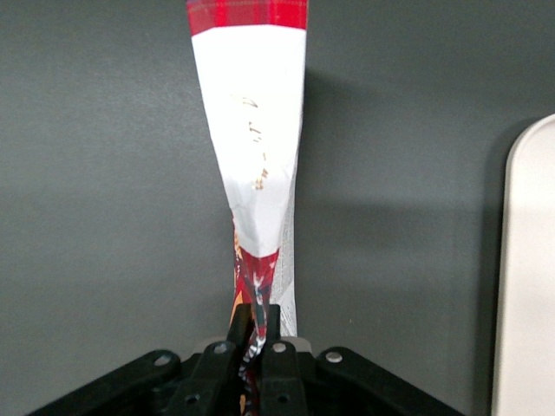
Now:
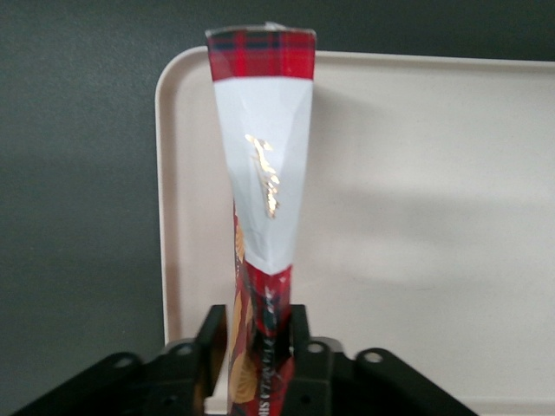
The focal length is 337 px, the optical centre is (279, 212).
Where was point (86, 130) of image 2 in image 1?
[416, 198]
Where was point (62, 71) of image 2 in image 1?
[398, 144]
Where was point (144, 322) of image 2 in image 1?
[457, 388]
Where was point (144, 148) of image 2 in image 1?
[472, 212]
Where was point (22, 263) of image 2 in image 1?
[340, 335]
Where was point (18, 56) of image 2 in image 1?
[359, 133]
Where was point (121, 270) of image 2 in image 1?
[439, 336]
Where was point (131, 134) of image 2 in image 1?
[460, 200]
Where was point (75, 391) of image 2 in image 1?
on the gripper
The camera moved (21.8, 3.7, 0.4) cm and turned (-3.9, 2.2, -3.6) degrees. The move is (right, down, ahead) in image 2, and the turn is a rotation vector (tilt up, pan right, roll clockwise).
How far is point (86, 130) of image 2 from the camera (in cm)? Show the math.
In image 1: (416, 198)
Lens distortion: small
Corrected for the turn = (416, 198) rotated by (3.9, -2.2, 3.6) degrees = (403, 183)
Shift in x = 403 − 86 = 317 px
Pixels from centre = 403 − 279 = 124 px
Depth = (focal length × move right − pixels from centre × move ahead) / shift = (337 × 21.8 − 124 × 0.4) / 317 = (7346.6 − 49.6) / 317 = 7297 / 317 = 23.0 cm
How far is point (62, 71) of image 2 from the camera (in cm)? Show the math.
In image 1: (398, 144)
Lens distortion: small
Corrected for the turn = (398, 144) rotated by (3.9, -2.2, 3.6) degrees = (390, 128)
Shift in x = 390 − 62 = 328 px
Pixels from centre = 390 − 279 = 111 px
Depth = (focal length × move right − pixels from centre × move ahead) / shift = (337 × 21.8 − 111 × 0.4) / 328 = (7346.6 − 44.4) / 328 = 7302.2 / 328 = 22.3 cm
